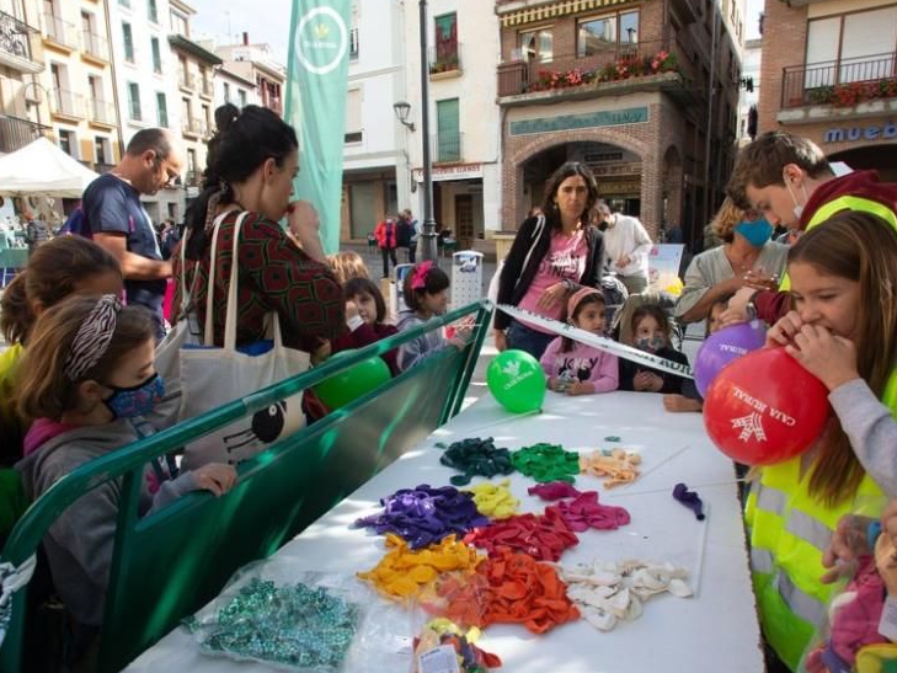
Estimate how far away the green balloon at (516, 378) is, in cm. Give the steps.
Edge pixels: (516, 350), (516, 414)
Physical size ≈ 30.4 cm
Size in pixels = 414 − 350 = 64 px
Focal length ≈ 620 px
Distance from the camera = focal length × physical size ÷ size in pixels = 620 × 30.4 ÷ 64 = 294.5 cm
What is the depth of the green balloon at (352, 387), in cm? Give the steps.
Edge pixels: (319, 401), (388, 365)
Physical size ≈ 31.0 cm
Size in pixels = √((388 − 319)² + (401 − 365)²) = 78 px
Distance from the camera = focal length × physical size ÷ size in pixels = 620 × 31.0 ÷ 78 = 246.4 cm
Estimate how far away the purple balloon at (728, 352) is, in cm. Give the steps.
Edge pixels: (694, 382), (764, 323)
Physical size ≈ 30.1 cm
Size in pixels = √((764 − 694)² + (382 − 323)²) = 92 px
Distance from the camera = focal length × physical size ÷ size in pixels = 620 × 30.1 ÷ 92 = 202.8 cm
